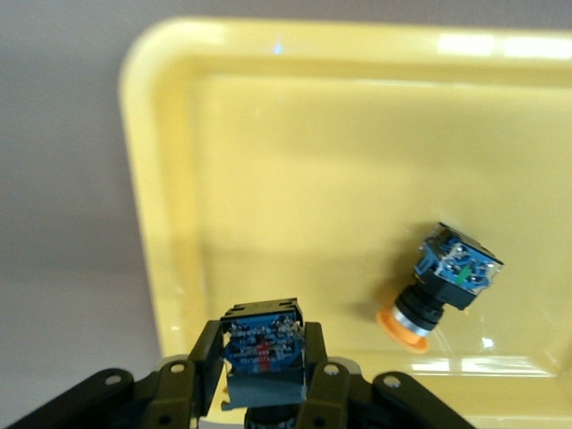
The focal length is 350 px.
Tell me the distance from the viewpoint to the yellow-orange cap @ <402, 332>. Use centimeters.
21.9
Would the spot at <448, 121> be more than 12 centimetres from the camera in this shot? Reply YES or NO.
YES
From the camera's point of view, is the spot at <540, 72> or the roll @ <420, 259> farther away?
can't see any roll
